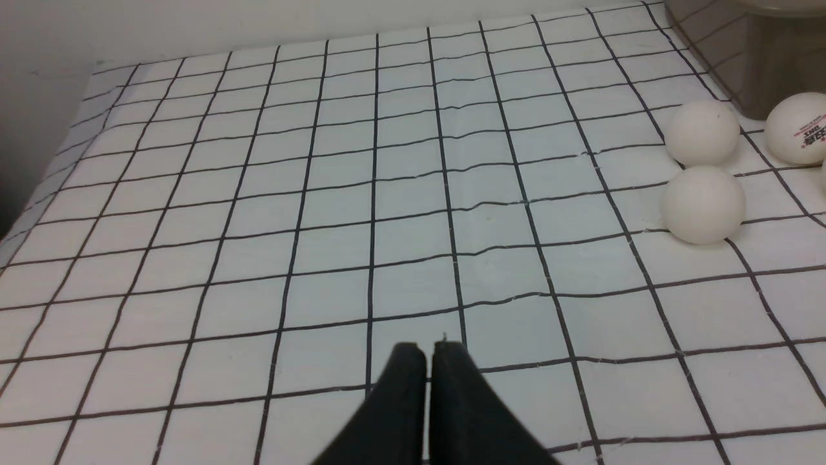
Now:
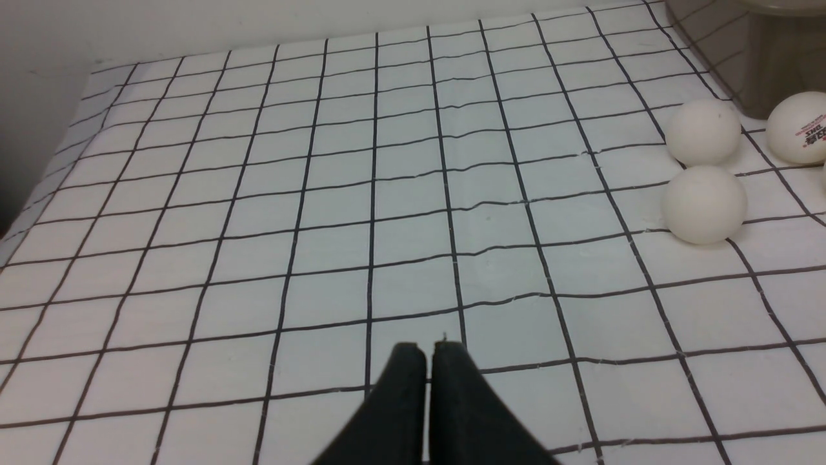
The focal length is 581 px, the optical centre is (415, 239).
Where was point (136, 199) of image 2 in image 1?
[138, 200]
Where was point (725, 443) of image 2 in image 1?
[724, 441]
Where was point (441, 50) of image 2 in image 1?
[441, 51]
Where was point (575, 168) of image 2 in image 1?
[574, 168]
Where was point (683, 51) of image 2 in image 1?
[682, 53]
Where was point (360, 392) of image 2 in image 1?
[361, 391]
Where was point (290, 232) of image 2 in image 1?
[291, 232]
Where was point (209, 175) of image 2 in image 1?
[210, 176]
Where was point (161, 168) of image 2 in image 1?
[162, 169]
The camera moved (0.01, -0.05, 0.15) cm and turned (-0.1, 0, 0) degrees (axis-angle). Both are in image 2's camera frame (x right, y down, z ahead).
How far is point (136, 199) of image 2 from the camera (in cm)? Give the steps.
Match in image 1: (138, 200)
Lens distortion: small
Corrected for the turn = (138, 200) rotated by (0.1, 0, 0) degrees = (138, 199)
Parallax in x = 138 - 136 = 2 px, too small to triangulate
Depth by eye ≈ 37.8 cm
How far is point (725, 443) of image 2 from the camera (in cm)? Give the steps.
Match in image 1: (724, 441)
Lens distortion: small
Corrected for the turn = (724, 441) rotated by (0.1, 0, 0) degrees = (724, 440)
Parallax in y = 440 - 443 = -3 px, too small to triangulate
Depth by eye ≈ 21.7 cm
